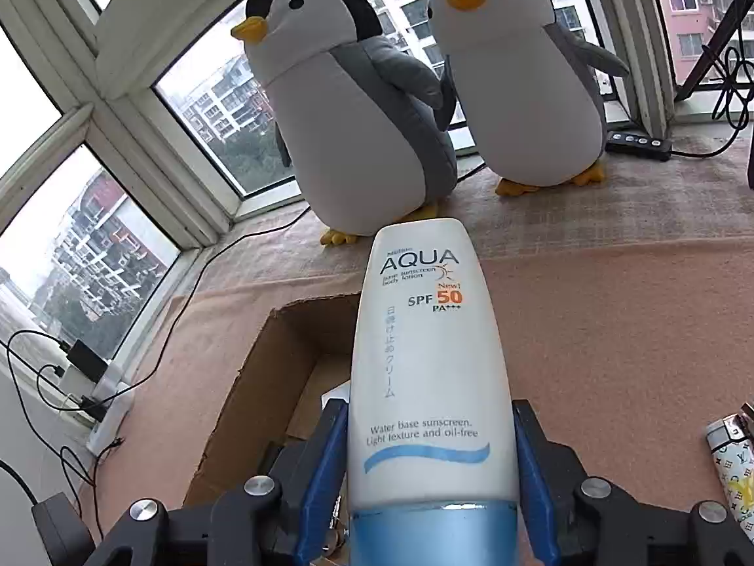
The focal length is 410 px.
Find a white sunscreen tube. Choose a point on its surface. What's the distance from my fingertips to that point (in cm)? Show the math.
Where the fingertips would meet: at (429, 415), depth ≈ 12.9 cm
White sunscreen tube: at (433, 472), depth ≈ 8.8 cm
Forward = object depth − fingertip depth = 8.8 − 12.9 = -4.1 cm
Right of the fingertips ≈ 0.0 cm
Down from the fingertips ≈ 0.2 cm
Total distance = √(forward² + right² + down²) = √((-4.1)² + 0.0² + 0.2²) = 4.1 cm
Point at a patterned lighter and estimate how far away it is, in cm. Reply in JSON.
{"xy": [732, 448], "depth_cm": 15.0}
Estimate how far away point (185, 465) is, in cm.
33.7
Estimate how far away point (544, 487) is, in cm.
7.9
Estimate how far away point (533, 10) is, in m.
0.237
